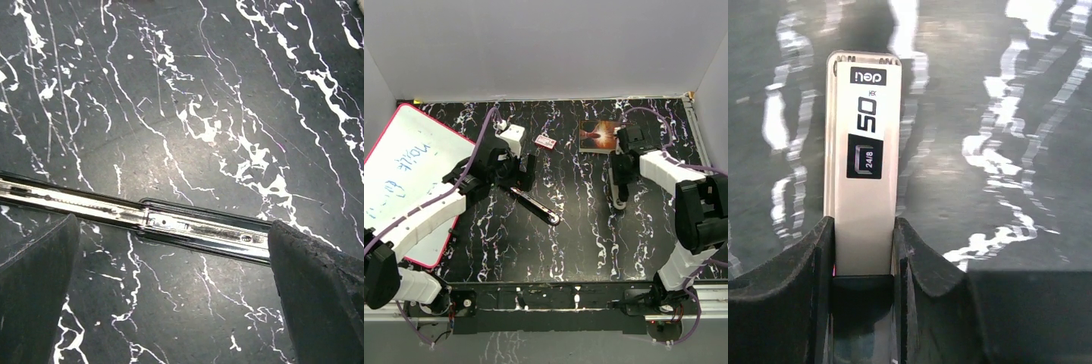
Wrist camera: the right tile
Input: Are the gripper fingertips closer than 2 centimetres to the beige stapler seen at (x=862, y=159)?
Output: No
